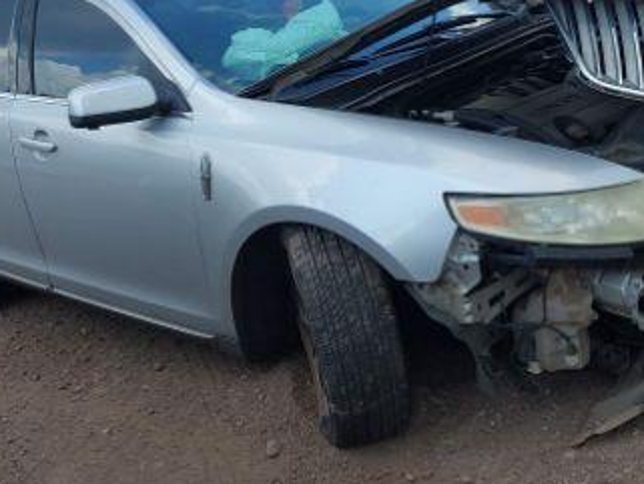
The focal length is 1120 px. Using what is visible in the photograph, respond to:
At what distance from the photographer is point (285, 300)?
3.94 m

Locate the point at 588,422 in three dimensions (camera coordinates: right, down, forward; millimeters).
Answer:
(805, 544, 3393)

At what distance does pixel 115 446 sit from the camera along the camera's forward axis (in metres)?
4.09

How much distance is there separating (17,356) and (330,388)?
7.04ft

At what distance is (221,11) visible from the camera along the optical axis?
4166mm

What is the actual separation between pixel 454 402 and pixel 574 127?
98cm

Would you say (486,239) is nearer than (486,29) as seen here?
Yes

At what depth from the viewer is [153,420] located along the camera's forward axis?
4187mm

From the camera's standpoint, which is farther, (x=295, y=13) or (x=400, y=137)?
(x=295, y=13)

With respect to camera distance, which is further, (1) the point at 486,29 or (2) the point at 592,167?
(1) the point at 486,29

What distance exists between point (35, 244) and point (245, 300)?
3.97 feet

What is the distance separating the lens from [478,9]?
4.42 meters

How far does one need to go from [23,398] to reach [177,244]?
127 centimetres

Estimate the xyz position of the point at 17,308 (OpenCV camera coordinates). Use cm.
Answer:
(-155, 34, 564)

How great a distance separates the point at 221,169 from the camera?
362 cm

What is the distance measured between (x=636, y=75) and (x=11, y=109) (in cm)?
250

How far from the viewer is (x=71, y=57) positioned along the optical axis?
14.1ft

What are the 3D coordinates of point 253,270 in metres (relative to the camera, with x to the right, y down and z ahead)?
(-0.23, 0.09, 3.74)

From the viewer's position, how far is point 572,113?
3.63 m

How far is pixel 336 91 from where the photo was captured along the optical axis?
12.1 feet

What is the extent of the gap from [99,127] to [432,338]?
1.40m
